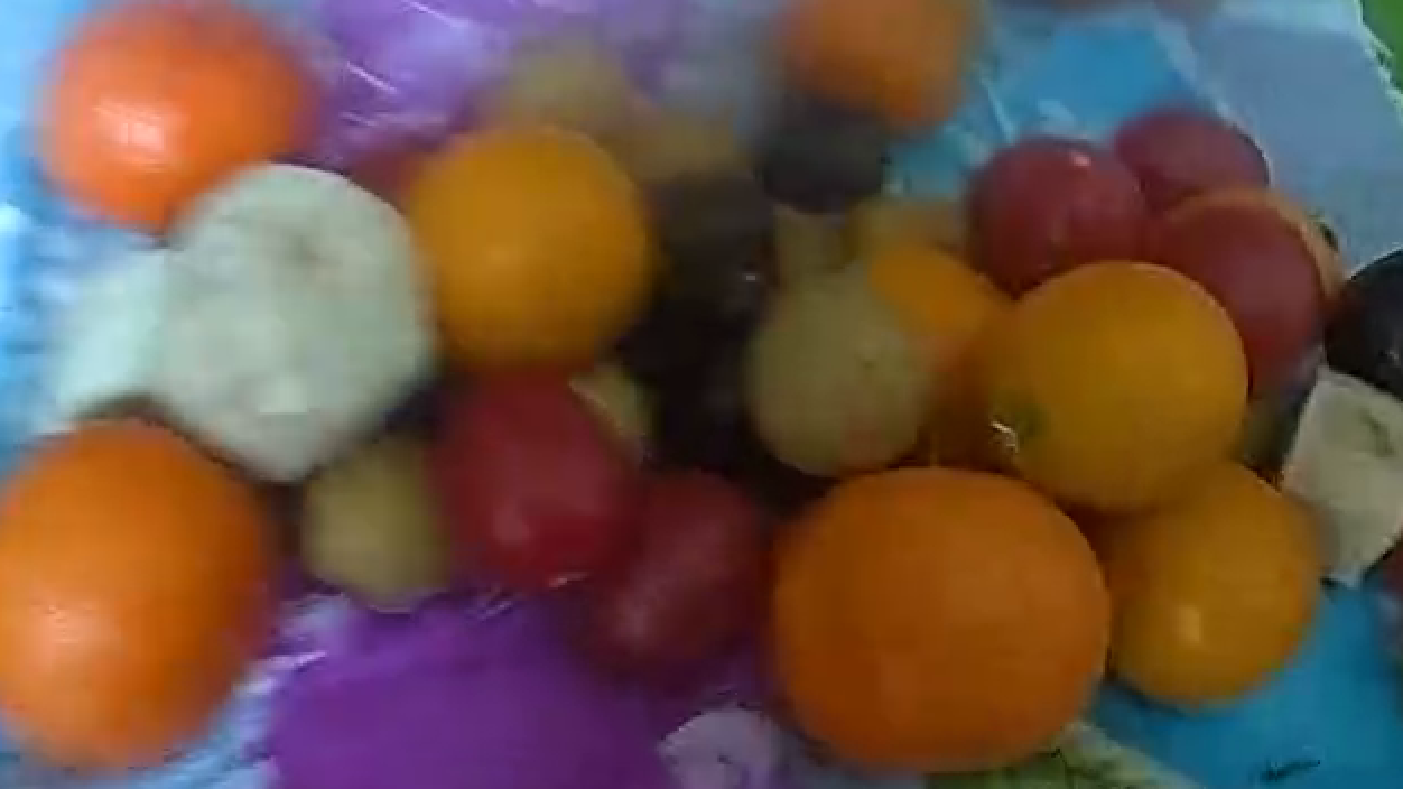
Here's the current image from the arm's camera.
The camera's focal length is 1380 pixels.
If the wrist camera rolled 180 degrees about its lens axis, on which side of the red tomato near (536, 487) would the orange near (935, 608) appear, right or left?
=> Left
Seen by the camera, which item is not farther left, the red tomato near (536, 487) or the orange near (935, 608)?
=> The orange
